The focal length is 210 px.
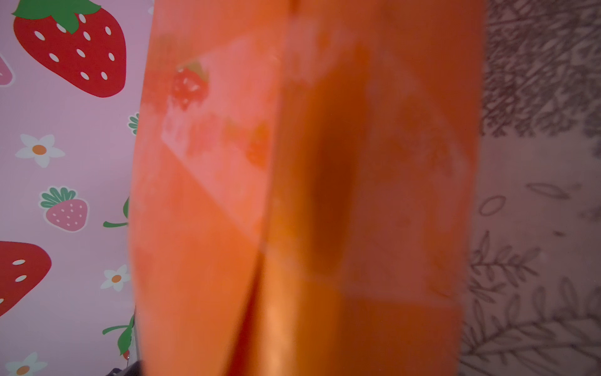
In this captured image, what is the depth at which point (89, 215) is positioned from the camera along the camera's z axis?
487 millimetres

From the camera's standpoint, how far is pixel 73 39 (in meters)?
0.440

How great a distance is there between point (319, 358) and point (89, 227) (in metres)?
0.654

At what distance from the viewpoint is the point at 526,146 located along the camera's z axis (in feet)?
0.203

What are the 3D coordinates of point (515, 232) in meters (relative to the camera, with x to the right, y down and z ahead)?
(0.064, 0.014, 0.062)

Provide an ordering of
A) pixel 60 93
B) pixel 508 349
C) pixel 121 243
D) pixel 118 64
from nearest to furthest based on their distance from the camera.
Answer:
pixel 508 349 < pixel 60 93 < pixel 118 64 < pixel 121 243

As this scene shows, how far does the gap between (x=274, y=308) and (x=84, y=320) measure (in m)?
0.720

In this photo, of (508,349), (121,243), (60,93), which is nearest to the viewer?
(508,349)

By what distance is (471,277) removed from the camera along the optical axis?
0.068 m

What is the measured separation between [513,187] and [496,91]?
29 millimetres

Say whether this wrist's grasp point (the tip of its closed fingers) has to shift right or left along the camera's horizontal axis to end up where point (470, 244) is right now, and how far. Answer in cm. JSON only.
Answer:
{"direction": "right", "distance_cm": 5.8}

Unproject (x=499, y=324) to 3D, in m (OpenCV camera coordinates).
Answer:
(0.060, 0.039, 0.062)

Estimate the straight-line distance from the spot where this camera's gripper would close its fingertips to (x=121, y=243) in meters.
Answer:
0.629

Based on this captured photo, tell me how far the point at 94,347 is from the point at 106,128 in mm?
503

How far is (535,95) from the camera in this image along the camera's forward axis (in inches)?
2.43

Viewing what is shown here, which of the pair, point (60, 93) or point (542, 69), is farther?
point (60, 93)

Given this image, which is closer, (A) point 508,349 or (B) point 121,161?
(A) point 508,349

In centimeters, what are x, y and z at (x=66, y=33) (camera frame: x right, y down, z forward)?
(-47.5, -28.8, 43.3)

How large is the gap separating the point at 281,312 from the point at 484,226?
68 mm

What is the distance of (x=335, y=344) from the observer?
6.0 centimetres

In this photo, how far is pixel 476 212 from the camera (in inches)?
2.71

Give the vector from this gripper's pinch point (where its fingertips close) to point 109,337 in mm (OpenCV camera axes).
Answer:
(-478, 320, 443)

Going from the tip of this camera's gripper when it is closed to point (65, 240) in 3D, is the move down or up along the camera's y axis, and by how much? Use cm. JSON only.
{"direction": "down", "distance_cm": 6.9}

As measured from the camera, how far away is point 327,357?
0.058m

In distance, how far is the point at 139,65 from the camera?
0.514 m

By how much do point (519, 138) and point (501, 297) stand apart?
0.045 metres

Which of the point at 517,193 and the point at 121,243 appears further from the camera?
the point at 121,243
